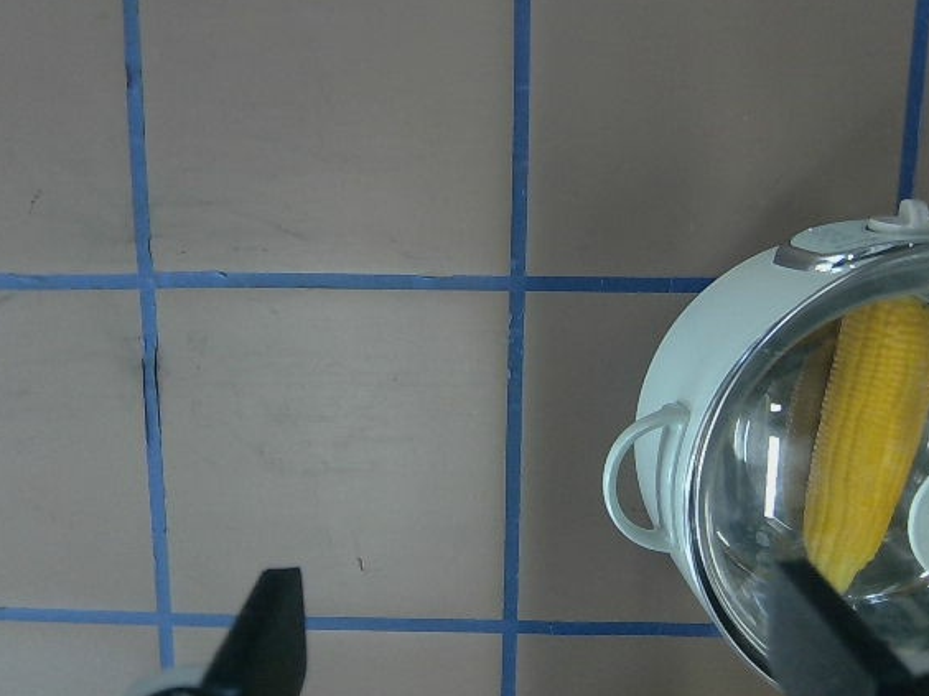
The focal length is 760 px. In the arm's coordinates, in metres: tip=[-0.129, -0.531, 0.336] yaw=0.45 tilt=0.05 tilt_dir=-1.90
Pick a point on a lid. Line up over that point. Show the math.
Lid: at (816, 458)
Spot straight below the gripper: (506, 325)
Gap right in the image ~ 0.174 m
Gap up in the image ~ -0.067 m
Image right, in the arm's axes = (cos(yaw), sin(yaw)) = (cos(0.45), sin(0.45)) = (0.900, 0.435)
Image up, in the arm's axes = (-sin(yaw), cos(yaw)) = (-0.435, 0.900)
Move = gap right * image right + gap up * image up = 0.174 * (0.900, 0.435) + (-0.067) * (-0.435, 0.900) = (0.186, 0.015) m
New position = tip + move = (-0.129, -0.531) + (0.186, 0.015) = (0.057, -0.516) m
Distance to move = sqrt(0.186**2 + 0.015**2) = 0.187 m
Lined up already (within 0.02 m)? 0.187 >= 0.02, so no
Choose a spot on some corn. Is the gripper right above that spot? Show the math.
Corn: at (891, 339)
Spot straight below the gripper: (506, 325)
Gap right in the image ~ 0.198 m
Gap up in the image ~ 0.006 m
Image right, in the arm's axes = (cos(yaw), sin(yaw)) = (cos(0.45), sin(0.45)) = (0.900, 0.435)
Image up, in the arm's axes = (-sin(yaw), cos(yaw)) = (-0.435, 0.900)
Move = gap right * image right + gap up * image up = 0.198 * (0.900, 0.435) + 0.006 * (-0.435, 0.900) = (0.176, 0.092) m
New position = tip + move = (-0.129, -0.531) + (0.176, 0.092) = (0.047, -0.439) m
Distance to move = sqrt(0.176**2 + 0.092**2) = 0.199 m
Lined up (within 0.02 m)? 0.199 >= 0.02, so no
